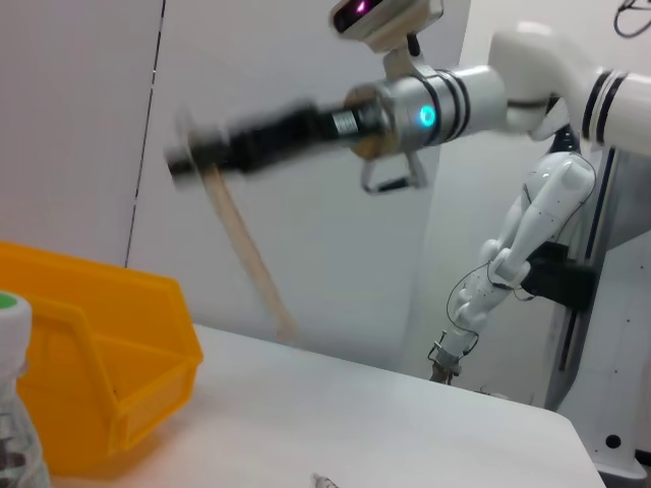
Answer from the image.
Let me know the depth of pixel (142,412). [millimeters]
424

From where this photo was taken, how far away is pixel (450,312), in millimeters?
2021

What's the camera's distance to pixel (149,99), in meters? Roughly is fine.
0.85

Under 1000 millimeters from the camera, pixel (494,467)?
yep

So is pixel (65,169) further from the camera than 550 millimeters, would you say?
yep

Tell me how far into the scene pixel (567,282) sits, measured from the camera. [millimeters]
1928

